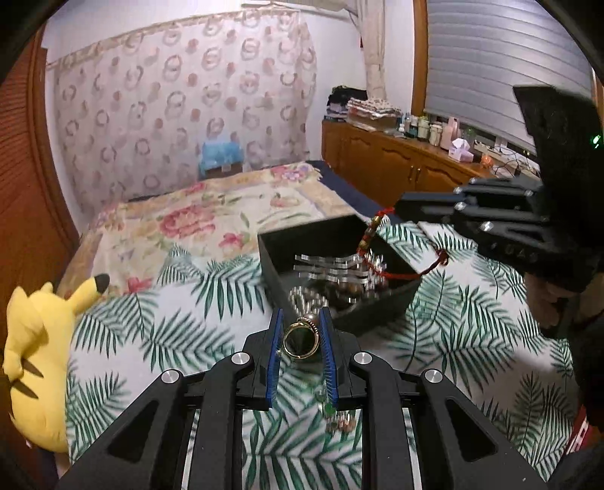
Input: Give me the direct distance from the surface at (231, 156) to the surface at (307, 86). Reply in plain English.
Output: approx 93 centimetres
Input: Which one's nearer, the surface at (200, 330) or the surface at (458, 174)? Reply in plain English.
Output: Going with the surface at (200, 330).
Input: Camera-to-surface at (188, 90) range? Reply in plain English.
Output: Depth: 131 centimetres.
Input: Could you estimate how far the surface at (231, 156) is from the camera? Reply in plain English.
Output: About 174 centimetres from the camera.
Input: Estimate the real-world distance between the surface at (200, 330) and the surface at (455, 383). Reply in plain English.
Output: Roughly 27 centimetres in a straight line.
Input: Checking: how far is the surface at (188, 90) from the surface at (278, 64)? Reply in plain English.
Output: Just about 78 centimetres.
